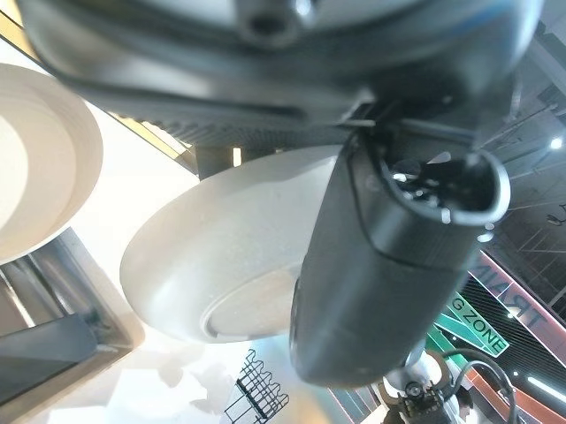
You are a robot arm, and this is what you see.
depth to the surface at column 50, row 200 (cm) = 23.4
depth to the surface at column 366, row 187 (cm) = 5.4
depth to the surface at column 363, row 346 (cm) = 7.8
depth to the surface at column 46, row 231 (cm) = 22.3
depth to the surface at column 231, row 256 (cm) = 10.9
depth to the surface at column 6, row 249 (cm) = 21.0
